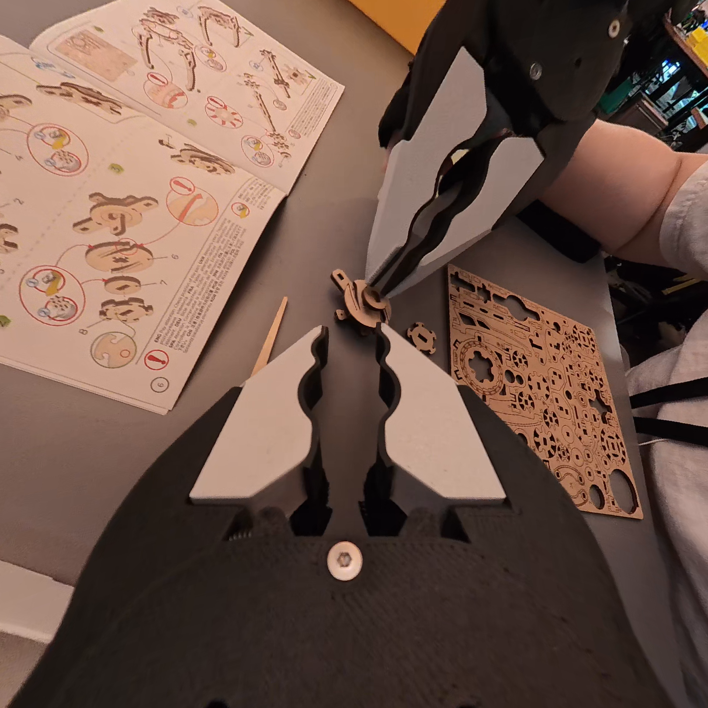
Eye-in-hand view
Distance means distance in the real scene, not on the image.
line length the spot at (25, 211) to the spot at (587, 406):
36 cm
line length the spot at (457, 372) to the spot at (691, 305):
206 cm
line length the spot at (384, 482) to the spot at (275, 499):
3 cm
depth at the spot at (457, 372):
20 cm
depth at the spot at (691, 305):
147 cm
